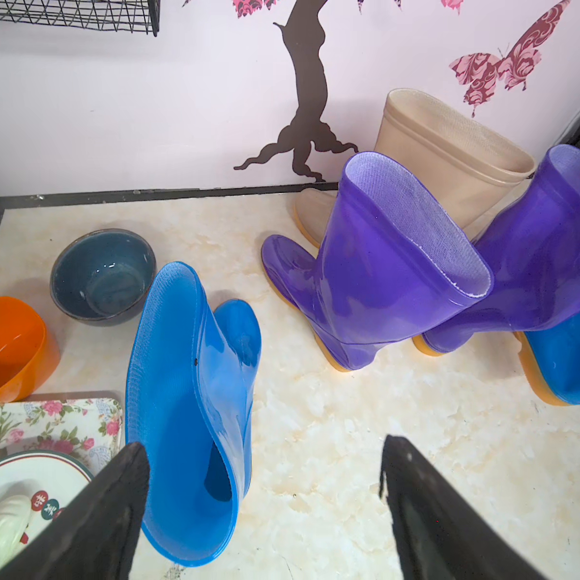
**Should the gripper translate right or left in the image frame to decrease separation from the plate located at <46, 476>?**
Left

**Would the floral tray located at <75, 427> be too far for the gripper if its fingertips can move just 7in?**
Yes

